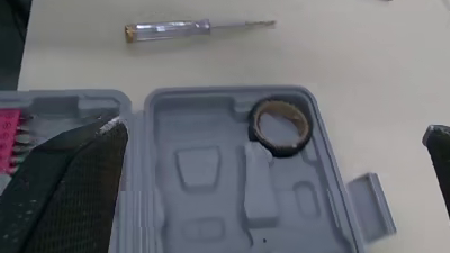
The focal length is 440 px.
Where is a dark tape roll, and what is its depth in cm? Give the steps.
Location: (276, 107)
Endpoints: (252, 108), (305, 144)
Span in pixels = √((305 - 252)² + (144 - 108)²) = 64 px
Real span ≈ 4.3 cm
Depth = focal length · real span / span in pixels = 440 · 4.3 / 64 = 29.6 cm
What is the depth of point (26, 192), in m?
0.064
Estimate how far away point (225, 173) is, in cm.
28.1
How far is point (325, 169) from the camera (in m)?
0.281
